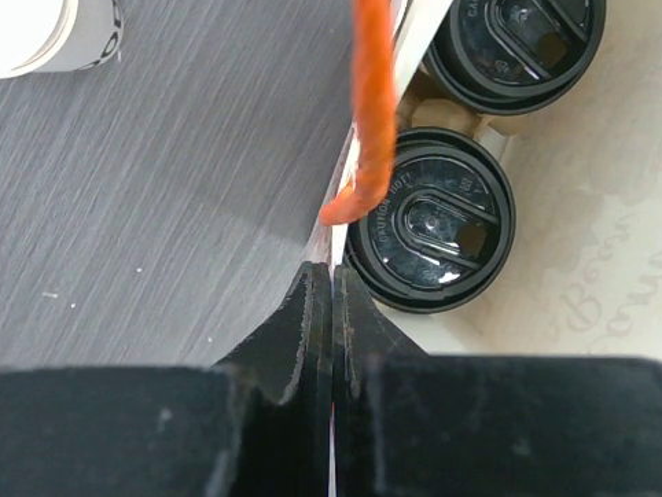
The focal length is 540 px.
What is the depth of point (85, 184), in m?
0.378
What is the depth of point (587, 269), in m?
0.253
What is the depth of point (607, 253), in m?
0.245
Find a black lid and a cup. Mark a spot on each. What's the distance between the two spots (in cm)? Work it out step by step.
Black lid: at (427, 251), depth ~ 24.9 cm
Cup: at (0, 2), depth ~ 23.9 cm
Offset across the image ~ 22.3 cm
Depth offset = 24.9 - 23.9 = 1.0 cm
Distance = sqrt(offset across the image**2 + depth offset**2) = sqrt(22.3**2 + 1.0**2) = 22.3 cm
